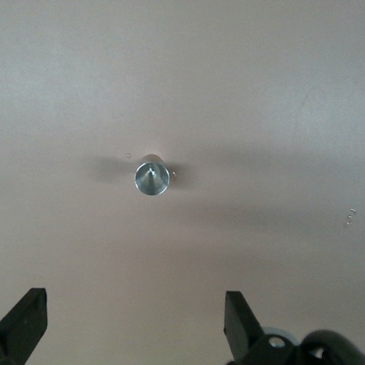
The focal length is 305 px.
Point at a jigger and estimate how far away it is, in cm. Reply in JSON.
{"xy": [153, 176], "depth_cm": 43.2}
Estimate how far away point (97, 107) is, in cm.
51.1
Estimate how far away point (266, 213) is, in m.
0.559
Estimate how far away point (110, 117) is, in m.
0.516
